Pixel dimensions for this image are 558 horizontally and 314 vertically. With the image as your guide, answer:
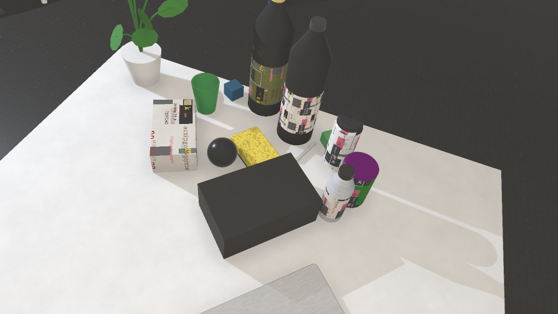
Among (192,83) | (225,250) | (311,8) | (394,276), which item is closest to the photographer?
(225,250)

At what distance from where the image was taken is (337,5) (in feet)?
8.401

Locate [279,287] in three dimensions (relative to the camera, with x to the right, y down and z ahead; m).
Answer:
(0.001, 0.238, 0.724)

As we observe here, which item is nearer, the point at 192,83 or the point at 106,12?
the point at 192,83

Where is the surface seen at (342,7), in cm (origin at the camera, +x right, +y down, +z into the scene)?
(41.0, -95.9, 255.4)

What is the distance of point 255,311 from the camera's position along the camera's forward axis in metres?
0.692

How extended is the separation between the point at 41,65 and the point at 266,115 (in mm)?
1461

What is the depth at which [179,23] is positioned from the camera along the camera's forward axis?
2237mm

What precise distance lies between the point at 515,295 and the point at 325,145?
3.422 feet

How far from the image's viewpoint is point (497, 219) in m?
0.892

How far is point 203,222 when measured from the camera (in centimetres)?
80.1

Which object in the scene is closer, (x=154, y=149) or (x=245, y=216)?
(x=245, y=216)

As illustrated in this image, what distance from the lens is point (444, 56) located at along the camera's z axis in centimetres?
234.8

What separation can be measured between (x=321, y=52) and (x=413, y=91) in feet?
4.892

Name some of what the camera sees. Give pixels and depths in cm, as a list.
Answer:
- ball (222, 152): 84.3 cm
- bottle (337, 194): 75.6 cm
- jar (343, 137): 83.4 cm

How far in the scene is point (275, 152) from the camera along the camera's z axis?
89.6 centimetres

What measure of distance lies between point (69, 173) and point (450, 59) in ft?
7.127

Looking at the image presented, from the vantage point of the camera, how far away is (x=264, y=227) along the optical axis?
2.420 ft
